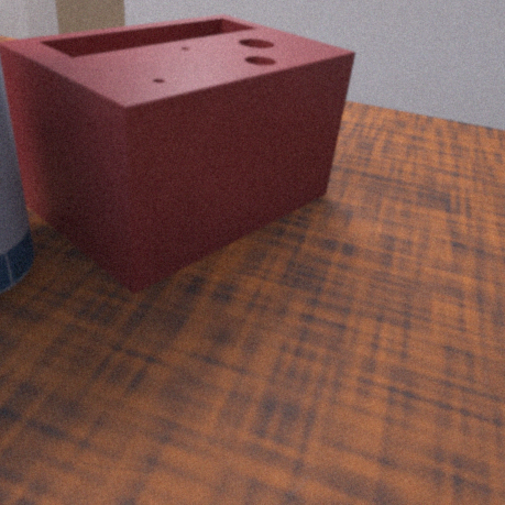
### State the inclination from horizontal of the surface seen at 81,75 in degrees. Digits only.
0

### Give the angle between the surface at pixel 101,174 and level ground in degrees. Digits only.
90

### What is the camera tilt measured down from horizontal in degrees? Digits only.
36

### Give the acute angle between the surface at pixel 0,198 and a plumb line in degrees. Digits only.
0

